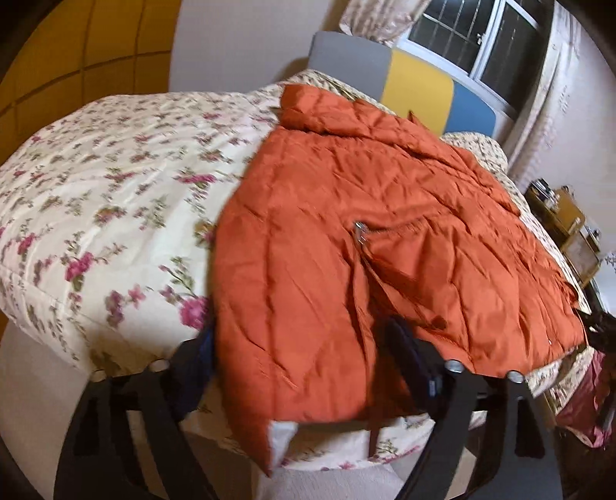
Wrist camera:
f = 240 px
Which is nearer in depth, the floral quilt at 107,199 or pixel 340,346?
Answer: pixel 340,346
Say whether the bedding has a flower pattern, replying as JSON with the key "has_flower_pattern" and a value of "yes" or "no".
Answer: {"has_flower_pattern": "yes"}
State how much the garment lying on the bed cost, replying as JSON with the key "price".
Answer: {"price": "can't tell from the photo"}
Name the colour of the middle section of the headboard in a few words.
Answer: Yellow
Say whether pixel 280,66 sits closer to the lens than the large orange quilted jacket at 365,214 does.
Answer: no
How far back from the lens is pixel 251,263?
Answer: 0.112 metres
